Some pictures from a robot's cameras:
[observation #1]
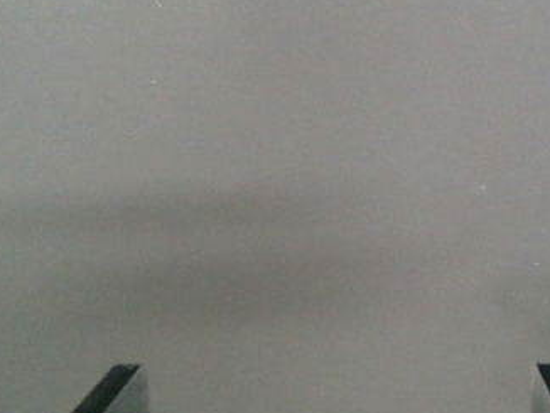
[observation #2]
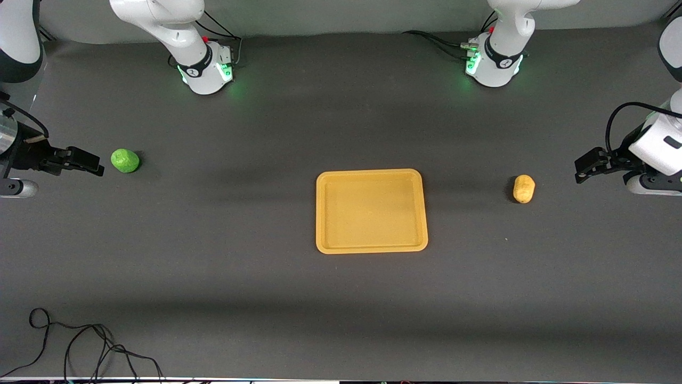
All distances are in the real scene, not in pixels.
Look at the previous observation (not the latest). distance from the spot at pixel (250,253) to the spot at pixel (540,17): 31.8 cm
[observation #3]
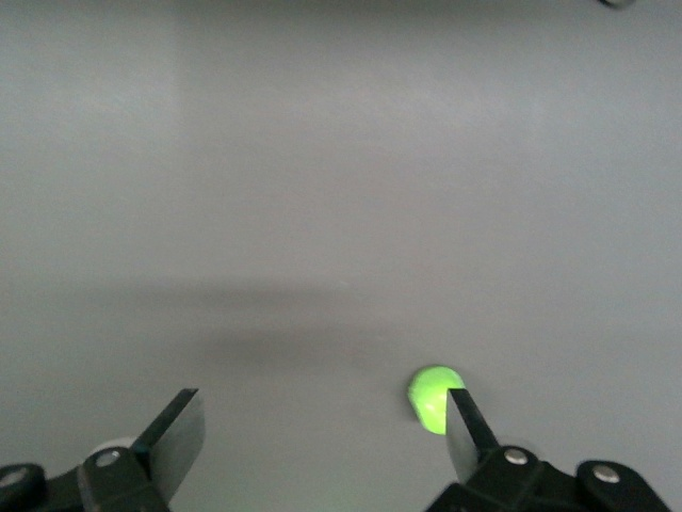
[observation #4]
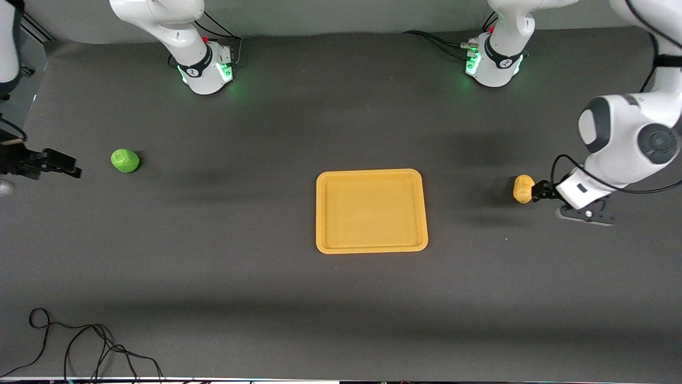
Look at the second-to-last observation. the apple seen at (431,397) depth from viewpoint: 49.1 cm
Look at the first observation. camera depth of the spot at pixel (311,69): 53.4 cm
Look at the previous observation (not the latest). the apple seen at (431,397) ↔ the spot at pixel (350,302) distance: 15.2 cm
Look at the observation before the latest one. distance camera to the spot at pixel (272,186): 50.1 cm
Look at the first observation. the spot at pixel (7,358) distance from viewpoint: 65.4 cm
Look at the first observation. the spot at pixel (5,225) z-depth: 61.4 cm
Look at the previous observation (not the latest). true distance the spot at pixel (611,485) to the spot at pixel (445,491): 3.8 cm
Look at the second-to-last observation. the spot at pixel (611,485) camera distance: 9.1 cm
